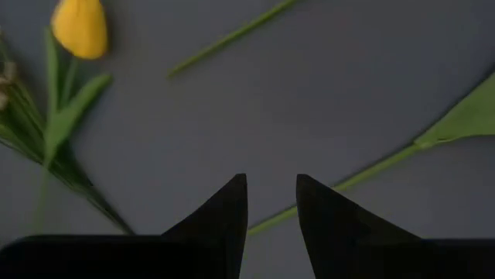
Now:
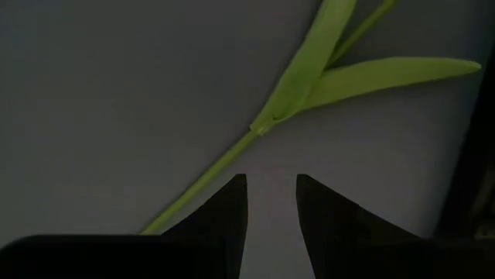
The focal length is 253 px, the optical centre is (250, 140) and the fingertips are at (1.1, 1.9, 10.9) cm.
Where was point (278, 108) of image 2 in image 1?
[444, 132]
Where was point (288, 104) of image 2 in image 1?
[456, 129]
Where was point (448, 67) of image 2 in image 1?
out of view
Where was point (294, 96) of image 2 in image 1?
[463, 124]
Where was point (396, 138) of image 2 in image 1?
out of view
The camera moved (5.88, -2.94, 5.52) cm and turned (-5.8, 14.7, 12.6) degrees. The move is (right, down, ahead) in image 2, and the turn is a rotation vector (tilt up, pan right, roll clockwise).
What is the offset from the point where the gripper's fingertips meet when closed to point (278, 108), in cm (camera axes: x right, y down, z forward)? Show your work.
Same point in image 1: (444, 132)
Lens distortion: small
With the camera's turn undone = (444, 132) rotated by (5.8, -14.7, -12.6) degrees = (351, 79)
Disparity in x = 351 - 278 = 73 px
Pixels from centre = 351 - 250 = 101 px
Depth = (focal length * move right - pixels from centre * move ahead) / disparity = (253 * 5.88 - 101 * 5.52) / 73 = (1487.64 - 557.52) / 73 = 930.12 / 73 = 12.7 cm
Right of the camera = (x - centre x) * depth / focal length = (278 - 250) * 12.7 / 253 = 1.4 cm
Down from the camera = (y - centre y) * depth / focal length = (108 - 140) * 12.7 / 253 = -1.6 cm
Offset = (right, down, depth) - fingertips = (1.4, -1.6, 12.7) - (1.1, 1.9, 10.9) = (0.3, -3.5, 1.8) cm
Between the fingers? no
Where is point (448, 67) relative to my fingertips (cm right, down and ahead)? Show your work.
Same point in image 1: out of view, so can't triangulate
Depth by eye ~ 13.5 cm
Right of the camera ~ 10.8 cm
Down from the camera ~ -4.0 cm
Offset = (right, down, depth) - fingertips = (10.8, -4.0, 13.5) - (1.1, 1.9, 10.9) = (9.7, -5.9, 2.6) cm
Between the fingers? no
